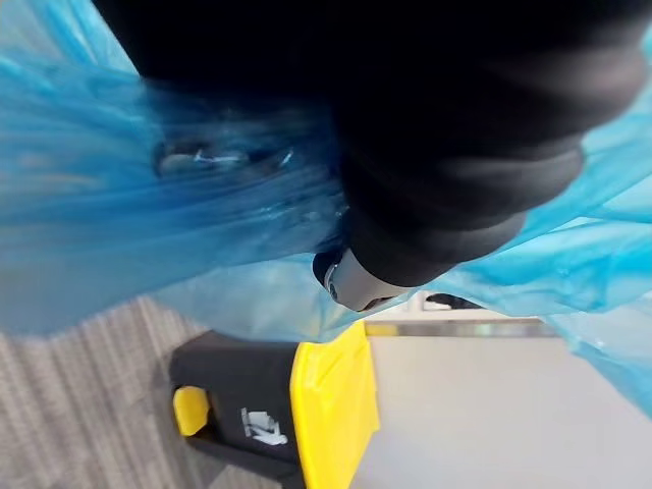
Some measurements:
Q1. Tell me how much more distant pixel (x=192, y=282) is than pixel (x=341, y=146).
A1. 7.7 centimeters.

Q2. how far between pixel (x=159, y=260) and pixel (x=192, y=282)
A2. 2.5 centimeters.

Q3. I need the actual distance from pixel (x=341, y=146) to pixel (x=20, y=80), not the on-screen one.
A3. 11.7 centimeters.

